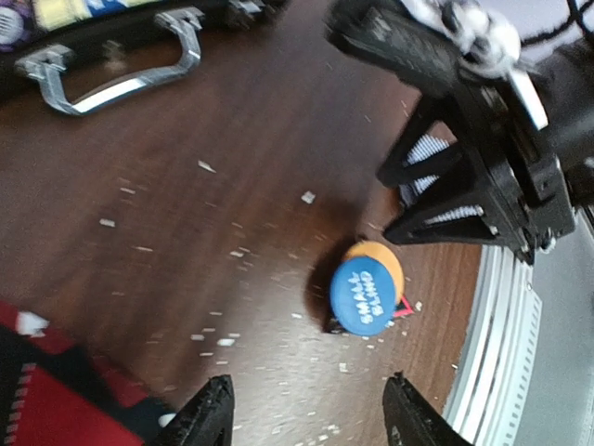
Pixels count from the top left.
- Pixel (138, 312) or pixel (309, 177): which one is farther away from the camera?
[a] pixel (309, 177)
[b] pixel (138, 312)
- a
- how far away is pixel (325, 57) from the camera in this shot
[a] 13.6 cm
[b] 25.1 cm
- b
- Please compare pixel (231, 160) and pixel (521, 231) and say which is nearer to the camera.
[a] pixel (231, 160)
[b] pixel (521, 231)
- b
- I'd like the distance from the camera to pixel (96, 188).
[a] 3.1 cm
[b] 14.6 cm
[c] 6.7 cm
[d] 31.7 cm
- b
